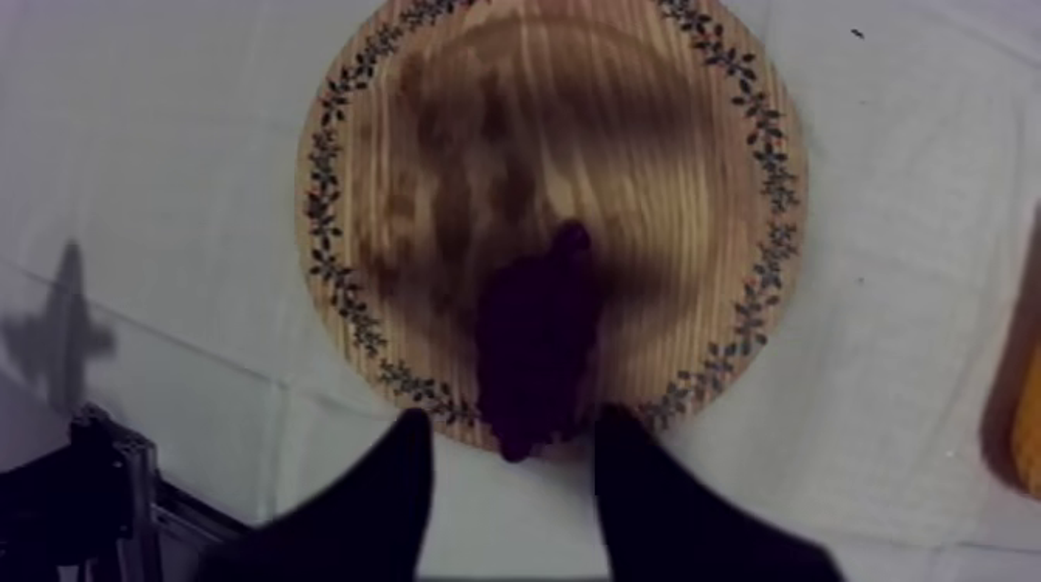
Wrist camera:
Operator: Estimate the grapes's real width, not how big it looks in the image.
Options: 6.4 cm | 4.0 cm
Robot: 6.4 cm
Operator: Distance of the board from the lens?
Options: 32.7 cm | 62.9 cm
Robot: 32.7 cm
Operator: So how long's the grapes?
Options: 6.7 cm | 11.3 cm
Robot: 11.3 cm
Operator: How far into the scene is the grapes, counting from the camera?
Options: 30.3 cm | 17.6 cm
Robot: 30.3 cm
